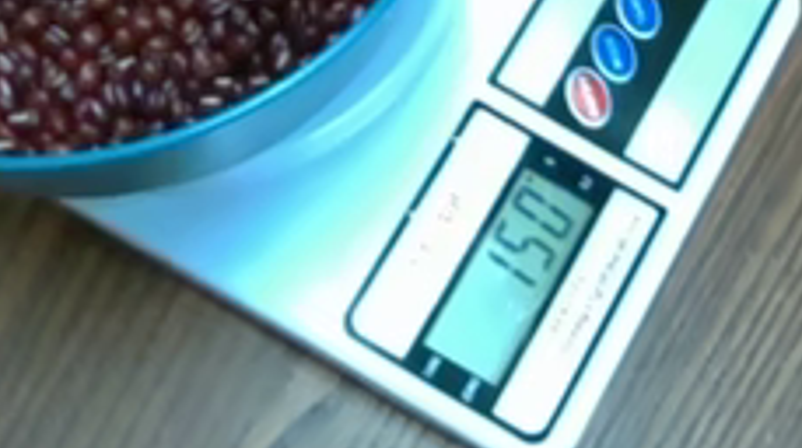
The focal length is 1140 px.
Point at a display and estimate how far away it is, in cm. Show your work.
Position in the image: (516, 264)
Endpoints: (460, 364), (559, 187)
Apparent size = √((559 - 460)² + (364 - 187)²) = 203 px
Physical size ≈ 5.0 cm
Depth = focal length × physical size / apparent size = 1140 × 5.0 / 203 = 28.1 cm
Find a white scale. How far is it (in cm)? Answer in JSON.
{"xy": [446, 236], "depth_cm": 27.7}
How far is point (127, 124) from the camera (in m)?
0.25
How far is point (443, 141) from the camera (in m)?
0.28
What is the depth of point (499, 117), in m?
0.29
